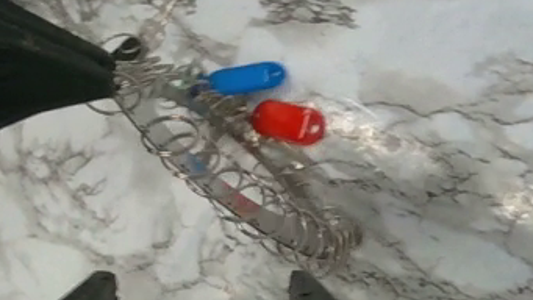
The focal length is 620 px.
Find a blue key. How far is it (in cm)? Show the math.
Pixel: (255, 77)
Opposite edges: (210, 85), (284, 72)
Size in the image = sqrt((284 - 210)^2 + (85 - 72)^2) = 75 px
True size ≈ 4.5 cm
Depth = focal length * true size / size in the image = 620 * 4.5 / 75 = 37.2 cm
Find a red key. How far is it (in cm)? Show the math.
Pixel: (282, 121)
Opposite edges: (252, 114), (323, 130)
Size in the image = sqrt((323 - 252)^2 + (130 - 114)^2) = 73 px
True size ≈ 4.4 cm
Depth = focal length * true size / size in the image = 620 * 4.4 / 73 = 37.4 cm
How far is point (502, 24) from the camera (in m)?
0.297
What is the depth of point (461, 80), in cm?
30.5
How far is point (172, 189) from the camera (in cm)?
40.7
